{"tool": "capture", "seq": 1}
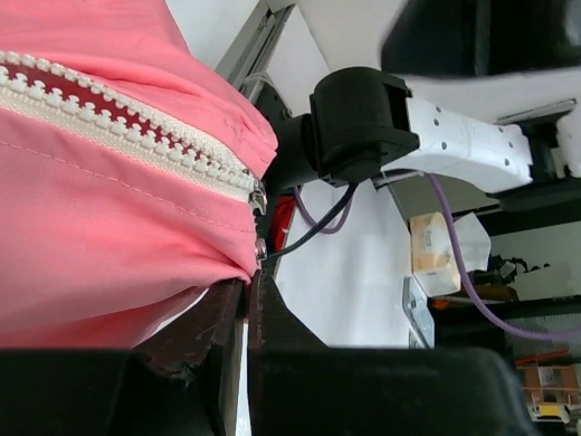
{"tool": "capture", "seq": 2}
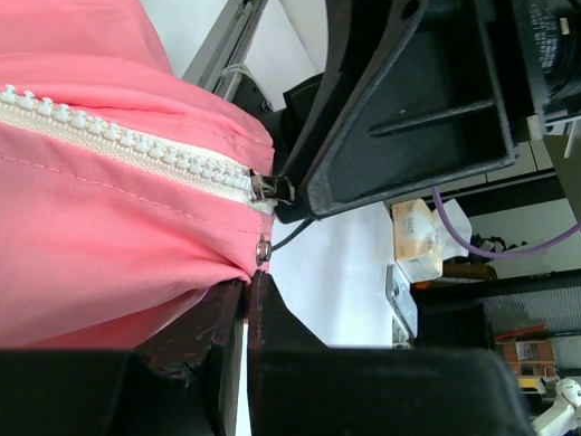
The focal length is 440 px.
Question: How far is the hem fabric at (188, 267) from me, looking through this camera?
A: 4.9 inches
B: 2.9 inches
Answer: A: 4.9 inches

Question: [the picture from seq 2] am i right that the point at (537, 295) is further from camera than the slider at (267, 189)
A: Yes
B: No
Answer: A: Yes

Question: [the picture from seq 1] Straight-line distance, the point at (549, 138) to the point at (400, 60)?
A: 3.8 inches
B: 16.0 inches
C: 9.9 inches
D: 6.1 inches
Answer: B: 16.0 inches

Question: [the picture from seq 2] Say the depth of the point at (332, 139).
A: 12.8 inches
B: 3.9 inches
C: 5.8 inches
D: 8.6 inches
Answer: C: 5.8 inches

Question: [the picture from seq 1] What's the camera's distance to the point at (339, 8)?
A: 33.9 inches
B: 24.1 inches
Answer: B: 24.1 inches

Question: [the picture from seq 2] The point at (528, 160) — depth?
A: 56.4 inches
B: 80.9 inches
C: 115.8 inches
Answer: C: 115.8 inches

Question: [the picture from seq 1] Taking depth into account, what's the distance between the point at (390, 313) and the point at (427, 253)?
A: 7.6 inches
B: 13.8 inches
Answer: A: 7.6 inches

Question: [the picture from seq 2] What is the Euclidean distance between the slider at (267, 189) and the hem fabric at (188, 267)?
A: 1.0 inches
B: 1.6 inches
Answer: B: 1.6 inches

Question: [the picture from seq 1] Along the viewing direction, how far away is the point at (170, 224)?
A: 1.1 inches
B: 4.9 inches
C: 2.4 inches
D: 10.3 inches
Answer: B: 4.9 inches

